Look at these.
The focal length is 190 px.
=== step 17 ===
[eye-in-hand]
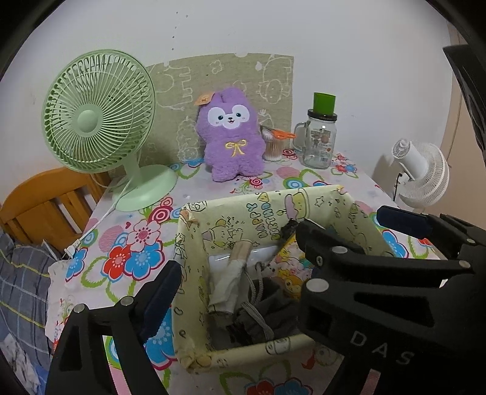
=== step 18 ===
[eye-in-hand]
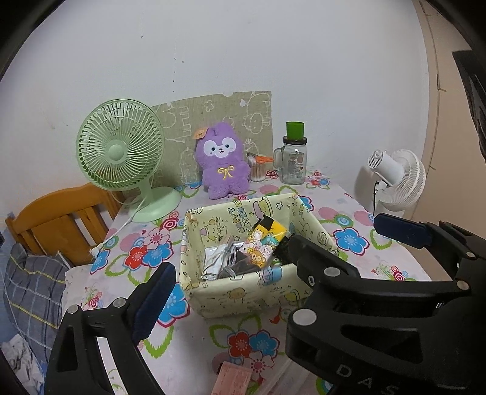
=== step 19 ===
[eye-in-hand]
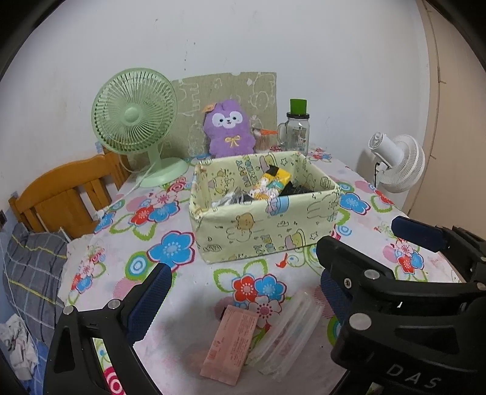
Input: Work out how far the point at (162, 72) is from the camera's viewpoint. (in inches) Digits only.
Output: 17.0
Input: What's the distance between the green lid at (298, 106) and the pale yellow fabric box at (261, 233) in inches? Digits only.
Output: 17.4
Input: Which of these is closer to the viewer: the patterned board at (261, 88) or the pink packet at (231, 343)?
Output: pink packet
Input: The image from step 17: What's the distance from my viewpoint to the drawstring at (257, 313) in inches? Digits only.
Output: 5.4
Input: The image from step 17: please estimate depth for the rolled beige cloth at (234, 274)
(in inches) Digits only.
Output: 7.1
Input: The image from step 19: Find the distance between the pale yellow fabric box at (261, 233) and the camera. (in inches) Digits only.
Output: 9.1
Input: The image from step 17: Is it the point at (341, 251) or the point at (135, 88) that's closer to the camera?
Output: point at (341, 251)
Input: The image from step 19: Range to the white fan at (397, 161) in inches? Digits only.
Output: 22.7
